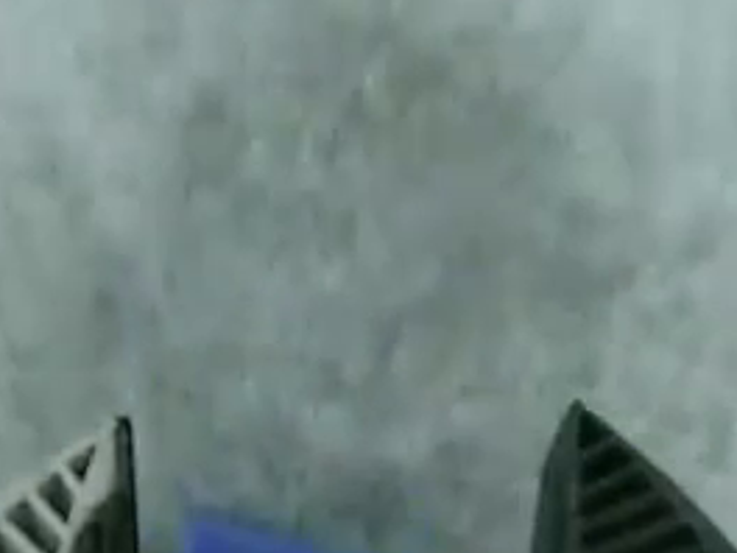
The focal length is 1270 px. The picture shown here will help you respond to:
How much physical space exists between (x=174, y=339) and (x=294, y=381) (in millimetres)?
14

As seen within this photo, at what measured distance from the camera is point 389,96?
0.148 meters

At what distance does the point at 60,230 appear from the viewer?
13.9 centimetres

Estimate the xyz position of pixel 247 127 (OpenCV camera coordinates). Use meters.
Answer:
(-0.014, -0.017, 0.144)

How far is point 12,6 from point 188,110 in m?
0.023

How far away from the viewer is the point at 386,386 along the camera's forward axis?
144mm

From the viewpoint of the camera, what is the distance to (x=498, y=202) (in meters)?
0.149

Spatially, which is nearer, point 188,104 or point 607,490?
point 607,490

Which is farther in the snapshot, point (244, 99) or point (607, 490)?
point (244, 99)

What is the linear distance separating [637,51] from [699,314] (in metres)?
0.031

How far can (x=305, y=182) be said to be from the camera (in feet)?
0.476

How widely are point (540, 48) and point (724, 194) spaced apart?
27 millimetres

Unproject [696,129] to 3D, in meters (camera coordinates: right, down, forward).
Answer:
(0.038, -0.017, 0.154)

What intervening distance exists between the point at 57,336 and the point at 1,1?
0.126 feet

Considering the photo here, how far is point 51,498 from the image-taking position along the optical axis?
0.361 feet

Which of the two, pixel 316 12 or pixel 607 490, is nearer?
pixel 607 490

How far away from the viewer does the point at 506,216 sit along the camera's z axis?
0.490ft

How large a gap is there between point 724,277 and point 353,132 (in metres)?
0.046

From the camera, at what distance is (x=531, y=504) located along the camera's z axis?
14.6cm

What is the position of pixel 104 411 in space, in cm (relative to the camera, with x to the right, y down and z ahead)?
(-2.9, 1.5, 13.7)

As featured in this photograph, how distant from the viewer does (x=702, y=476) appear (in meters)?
0.150
